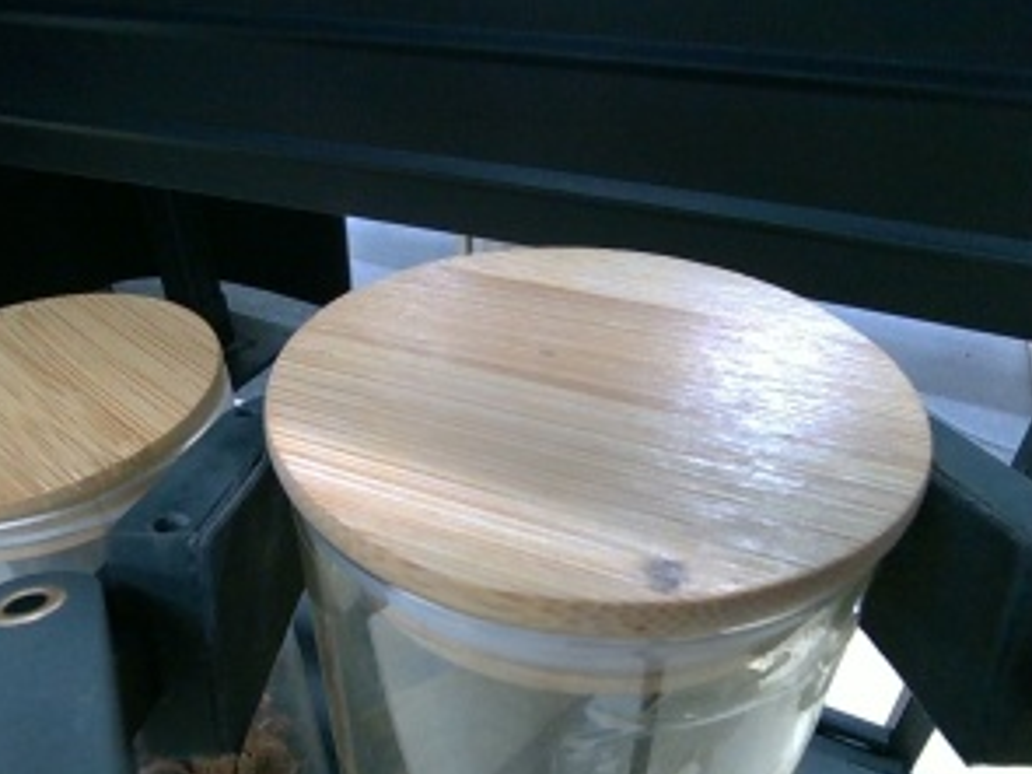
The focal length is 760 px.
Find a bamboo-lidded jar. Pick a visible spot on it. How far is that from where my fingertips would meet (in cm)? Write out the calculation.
Where the fingertips would meet: pixel (556, 430), depth ≈ 11.2 cm
Bamboo-lidded jar: pixel (603, 446), depth ≈ 6.1 cm
Ahead = object depth − fingertip depth = 6.1 − 11.2 = -5.1 cm
Right of the fingertips ≈ 0.0 cm
Down from the fingertips ≈ -0.2 cm
Straight-line distance = √(ahead² + right² + down²) = √((-5.1)² + 0.0² + (-0.2)²) = 5.1 cm
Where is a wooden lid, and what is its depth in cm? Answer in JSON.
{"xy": [40, 401], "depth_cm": 13.6}
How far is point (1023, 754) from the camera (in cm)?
7.2
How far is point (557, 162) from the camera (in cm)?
17.8
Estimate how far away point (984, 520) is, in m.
0.07
